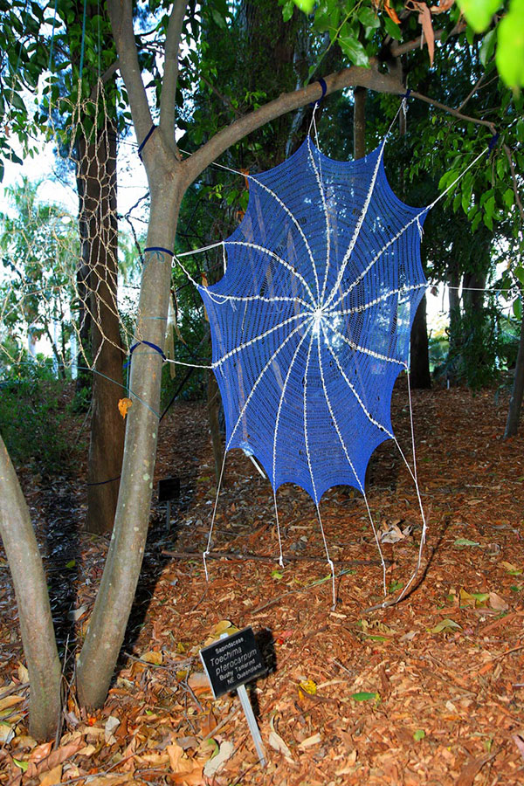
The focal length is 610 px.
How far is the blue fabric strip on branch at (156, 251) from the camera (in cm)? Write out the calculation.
Endpoints: (143, 249), (174, 253)
True size: about 15.0 cm
Size in the image = sqrt((174 - 143)^2 + (253 - 249)^2) = 31 px
Depth = focal length * true size / size in the image = 610 * 15.0 / 31 = 295.2 cm
